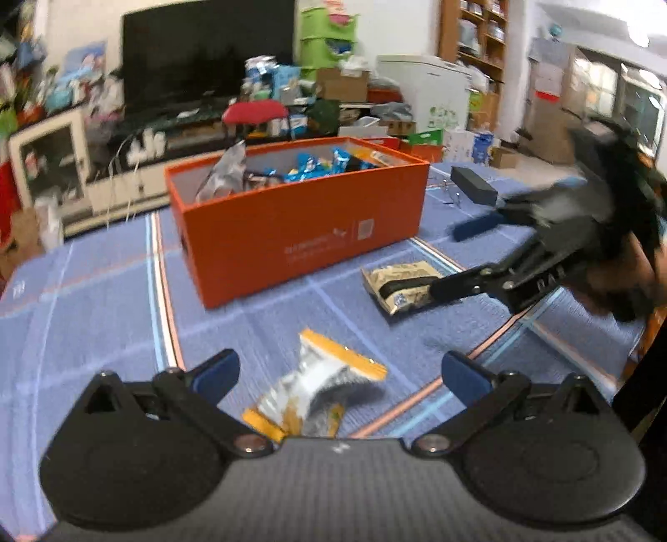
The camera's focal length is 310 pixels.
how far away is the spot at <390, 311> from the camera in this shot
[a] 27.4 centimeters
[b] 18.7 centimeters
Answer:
a
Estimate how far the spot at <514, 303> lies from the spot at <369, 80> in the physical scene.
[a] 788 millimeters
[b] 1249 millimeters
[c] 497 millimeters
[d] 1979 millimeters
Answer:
d
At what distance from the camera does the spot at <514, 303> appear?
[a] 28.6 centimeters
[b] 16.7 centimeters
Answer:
b
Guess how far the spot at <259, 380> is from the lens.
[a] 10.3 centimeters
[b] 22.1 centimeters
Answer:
b
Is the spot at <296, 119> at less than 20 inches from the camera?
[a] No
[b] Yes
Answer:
a
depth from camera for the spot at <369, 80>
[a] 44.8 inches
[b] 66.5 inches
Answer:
b
